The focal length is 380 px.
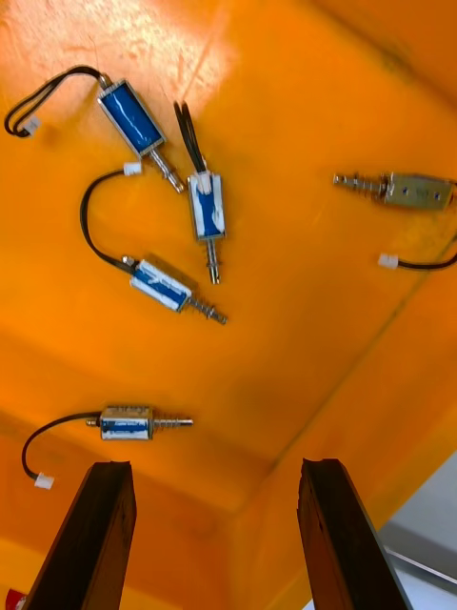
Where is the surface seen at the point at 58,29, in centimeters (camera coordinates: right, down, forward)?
(-7.2, -11.9, 16.5)

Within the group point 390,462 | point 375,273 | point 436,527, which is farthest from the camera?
point 436,527

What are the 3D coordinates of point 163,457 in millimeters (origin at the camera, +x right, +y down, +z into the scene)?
(-36, 104, 239)

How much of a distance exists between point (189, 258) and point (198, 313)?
1.22 inches

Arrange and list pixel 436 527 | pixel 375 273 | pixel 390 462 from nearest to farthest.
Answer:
pixel 390 462 → pixel 375 273 → pixel 436 527

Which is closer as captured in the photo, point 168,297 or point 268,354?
point 168,297

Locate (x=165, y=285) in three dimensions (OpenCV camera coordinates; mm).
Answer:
(-27, -5, 187)

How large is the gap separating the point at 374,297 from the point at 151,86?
15.5 cm

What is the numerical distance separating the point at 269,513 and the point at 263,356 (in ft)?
0.316

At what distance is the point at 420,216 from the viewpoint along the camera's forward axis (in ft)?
0.622

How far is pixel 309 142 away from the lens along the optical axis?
179 millimetres

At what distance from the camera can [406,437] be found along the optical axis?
162 mm

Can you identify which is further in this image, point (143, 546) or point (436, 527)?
point (436, 527)

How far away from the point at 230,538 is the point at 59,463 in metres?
0.119

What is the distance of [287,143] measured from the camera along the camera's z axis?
0.589 feet

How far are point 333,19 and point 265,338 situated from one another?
156mm

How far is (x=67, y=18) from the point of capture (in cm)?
16.4

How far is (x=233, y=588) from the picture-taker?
21.1 cm

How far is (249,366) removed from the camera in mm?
218

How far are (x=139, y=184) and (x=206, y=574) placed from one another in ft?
0.721

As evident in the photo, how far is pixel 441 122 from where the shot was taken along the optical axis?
176mm

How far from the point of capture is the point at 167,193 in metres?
0.187

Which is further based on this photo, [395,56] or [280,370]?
[280,370]
